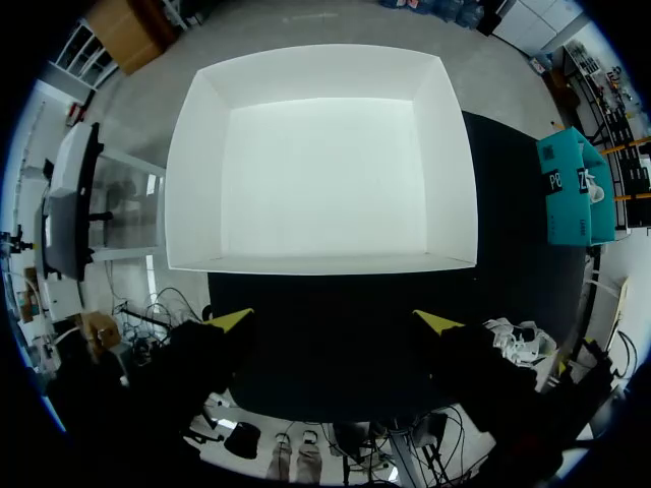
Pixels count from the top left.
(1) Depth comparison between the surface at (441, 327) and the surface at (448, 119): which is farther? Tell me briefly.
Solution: The surface at (448, 119) is further away.
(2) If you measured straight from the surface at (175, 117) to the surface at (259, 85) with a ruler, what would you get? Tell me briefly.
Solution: Roughly 62.9 inches in a straight line.
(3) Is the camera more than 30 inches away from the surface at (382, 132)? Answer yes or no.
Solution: no
